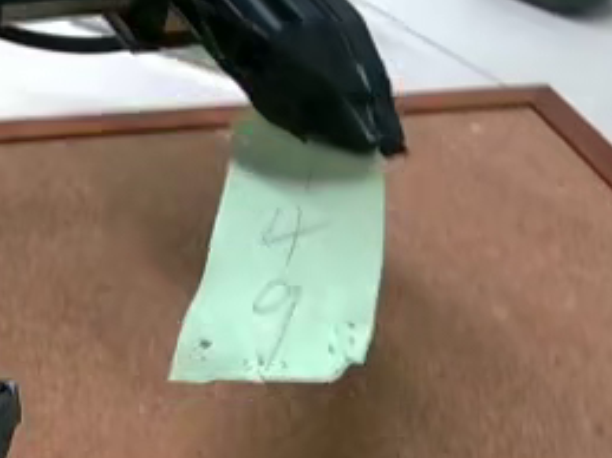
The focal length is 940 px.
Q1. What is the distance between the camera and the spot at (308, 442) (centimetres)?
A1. 25.9 centimetres.

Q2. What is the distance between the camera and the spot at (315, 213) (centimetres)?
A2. 22.0 centimetres.

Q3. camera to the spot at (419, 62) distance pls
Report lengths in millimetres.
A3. 504 millimetres.

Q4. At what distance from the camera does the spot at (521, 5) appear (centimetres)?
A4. 58.5 centimetres.

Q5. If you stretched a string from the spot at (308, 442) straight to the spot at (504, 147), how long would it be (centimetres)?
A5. 20.2 centimetres.

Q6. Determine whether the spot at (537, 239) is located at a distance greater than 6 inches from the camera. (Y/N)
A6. Y.

